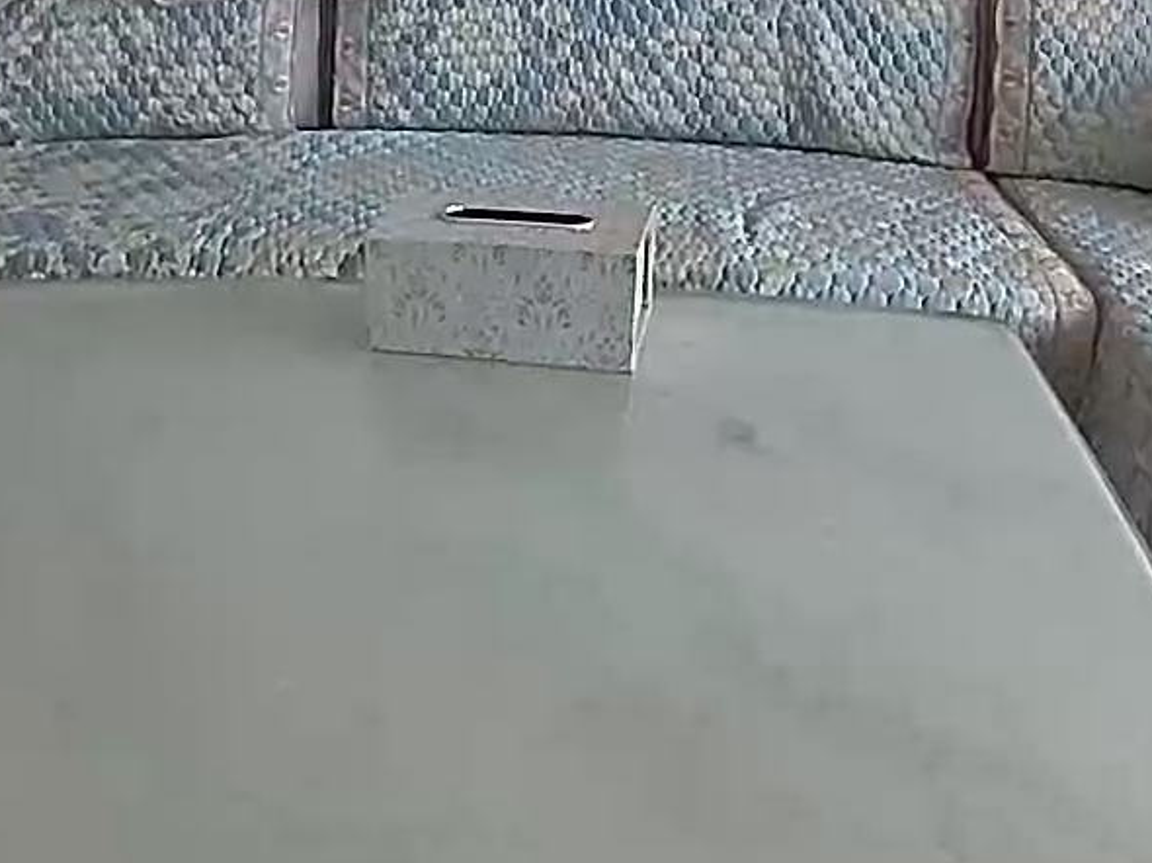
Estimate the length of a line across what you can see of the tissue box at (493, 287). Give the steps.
True span ≈ 19.4 cm
Edges: (364, 287), (653, 287)
Span in pixels = 653 − 364 = 289 px
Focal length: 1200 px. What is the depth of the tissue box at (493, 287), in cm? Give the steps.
Depth = focal length × true span ÷ span in pixels = 1200 × 19.4 ÷ 289 = 80.6 cm
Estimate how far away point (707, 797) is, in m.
0.467
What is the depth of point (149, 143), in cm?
158.7
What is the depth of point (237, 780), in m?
0.477
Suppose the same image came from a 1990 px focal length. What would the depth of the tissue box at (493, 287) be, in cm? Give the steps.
Depth = focal length × true span ÷ span in pixels = 1990 × 19.4 ÷ 289 = 133.6 cm
